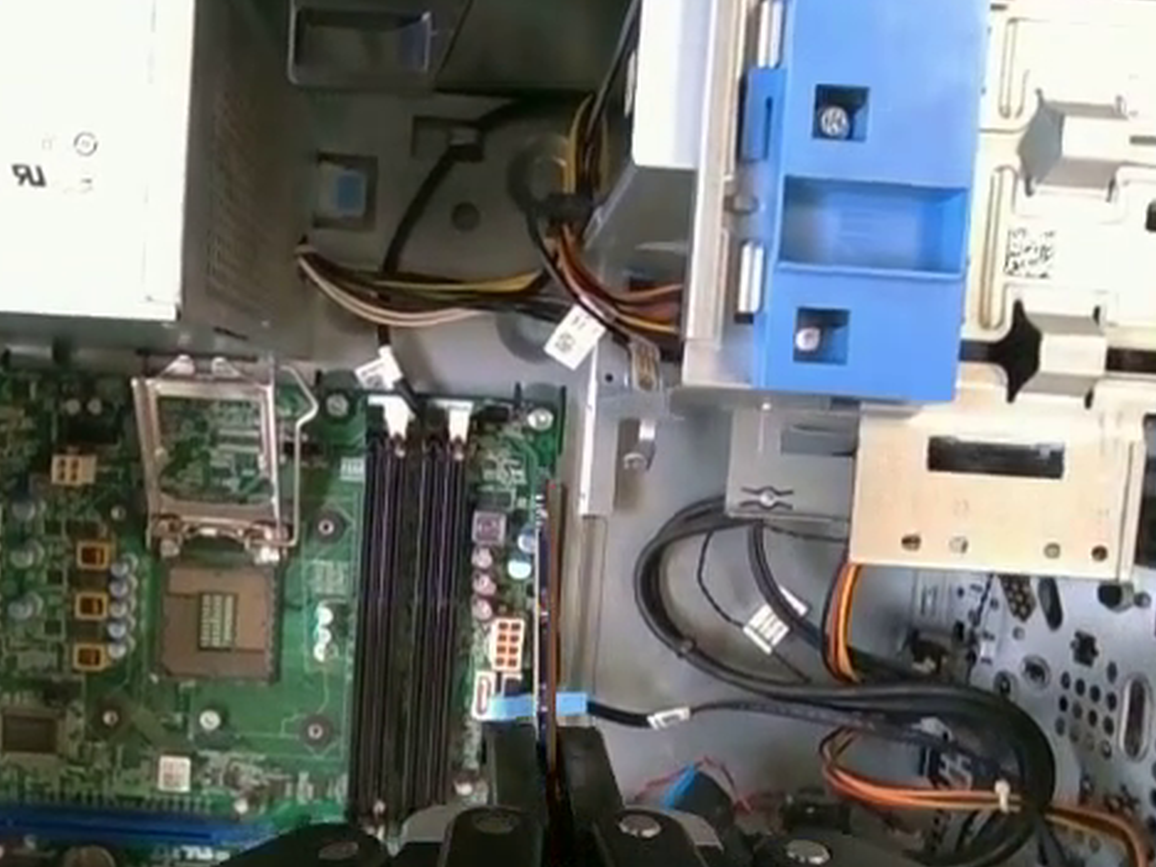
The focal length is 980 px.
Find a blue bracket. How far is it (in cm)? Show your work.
Position in the image: (858, 132)
Opposite edges: (754, 174), (971, 194)
Size in pixels = √((971 − 754)² + (194 − 174)²) = 218 px
Real size ≈ 4.2 cm
Distance = focal length × real size / size in pixels = 980 × 4.2 / 218 = 18.9 cm
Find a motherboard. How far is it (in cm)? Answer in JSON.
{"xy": [226, 589], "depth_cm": 34.9}
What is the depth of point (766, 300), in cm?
19.1
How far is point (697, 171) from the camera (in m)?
0.198
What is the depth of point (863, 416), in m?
0.202
